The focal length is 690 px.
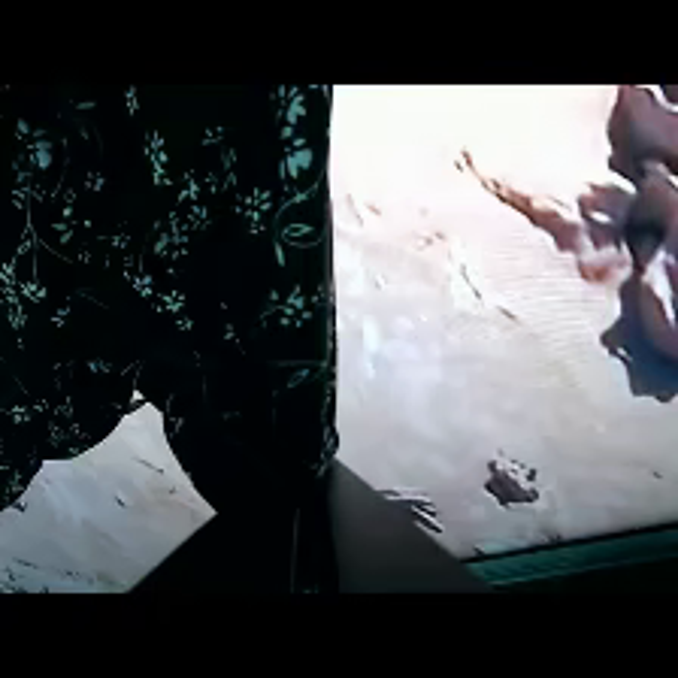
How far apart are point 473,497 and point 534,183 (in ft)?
0.384

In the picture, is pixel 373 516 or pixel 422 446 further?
pixel 422 446

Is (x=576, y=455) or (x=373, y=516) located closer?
(x=373, y=516)

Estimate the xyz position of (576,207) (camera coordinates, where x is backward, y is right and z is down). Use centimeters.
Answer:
(-20.8, 8.4, -5.1)

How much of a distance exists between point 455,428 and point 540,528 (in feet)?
0.173

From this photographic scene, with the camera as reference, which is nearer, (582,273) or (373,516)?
(373,516)

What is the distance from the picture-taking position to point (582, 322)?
223 millimetres

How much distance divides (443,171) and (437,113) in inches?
0.65

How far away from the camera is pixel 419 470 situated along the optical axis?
0.262m

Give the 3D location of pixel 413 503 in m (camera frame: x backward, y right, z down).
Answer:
(-0.267, 0.045, 0.049)

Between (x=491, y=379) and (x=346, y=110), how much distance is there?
10.1 centimetres

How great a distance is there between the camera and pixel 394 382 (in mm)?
244

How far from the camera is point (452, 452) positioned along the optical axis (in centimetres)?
25.5

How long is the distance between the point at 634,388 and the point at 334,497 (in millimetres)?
137

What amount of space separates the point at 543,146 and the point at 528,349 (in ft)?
0.213

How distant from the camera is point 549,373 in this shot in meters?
0.234

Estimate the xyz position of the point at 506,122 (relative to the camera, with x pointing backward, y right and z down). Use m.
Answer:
(-0.202, 0.061, -0.074)

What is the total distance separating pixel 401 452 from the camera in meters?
0.260

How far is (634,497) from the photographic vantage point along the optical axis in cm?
24.6

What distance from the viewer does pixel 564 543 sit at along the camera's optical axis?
10.27 inches

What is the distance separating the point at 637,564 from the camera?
257mm
